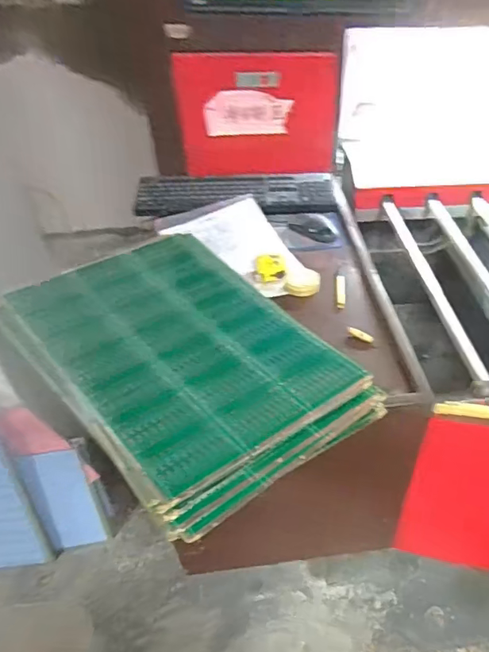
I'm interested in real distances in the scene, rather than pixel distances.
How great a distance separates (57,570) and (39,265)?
94.9 centimetres

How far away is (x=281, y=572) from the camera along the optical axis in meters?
1.37

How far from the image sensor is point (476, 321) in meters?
1.25

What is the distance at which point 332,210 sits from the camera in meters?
1.15

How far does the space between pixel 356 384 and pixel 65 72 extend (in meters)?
2.19

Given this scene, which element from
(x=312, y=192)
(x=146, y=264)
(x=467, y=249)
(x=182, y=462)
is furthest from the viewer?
(x=312, y=192)

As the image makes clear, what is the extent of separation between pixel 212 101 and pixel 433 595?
138.9 centimetres

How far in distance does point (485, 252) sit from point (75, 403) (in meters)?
1.01

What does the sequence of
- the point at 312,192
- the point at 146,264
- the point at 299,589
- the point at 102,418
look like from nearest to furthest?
the point at 102,418
the point at 146,264
the point at 312,192
the point at 299,589

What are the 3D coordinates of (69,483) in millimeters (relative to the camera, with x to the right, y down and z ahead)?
(-479, 441, 1394)

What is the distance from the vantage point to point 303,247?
108.1cm

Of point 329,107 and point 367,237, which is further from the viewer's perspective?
point 367,237

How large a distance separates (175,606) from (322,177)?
121.0 cm

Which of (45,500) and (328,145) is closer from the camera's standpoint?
(328,145)

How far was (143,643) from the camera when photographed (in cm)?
129.7

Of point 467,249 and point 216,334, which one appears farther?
point 467,249

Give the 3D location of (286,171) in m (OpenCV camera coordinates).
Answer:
(0.107, -0.350, 1.258)

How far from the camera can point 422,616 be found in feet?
4.11

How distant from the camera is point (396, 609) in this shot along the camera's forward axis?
4.176 feet

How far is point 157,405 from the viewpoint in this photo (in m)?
0.66

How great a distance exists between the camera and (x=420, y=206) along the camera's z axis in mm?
1226

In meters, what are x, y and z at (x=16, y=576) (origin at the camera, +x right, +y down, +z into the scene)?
(-0.686, 0.762, 1.490)

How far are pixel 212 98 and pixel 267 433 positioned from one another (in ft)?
2.76
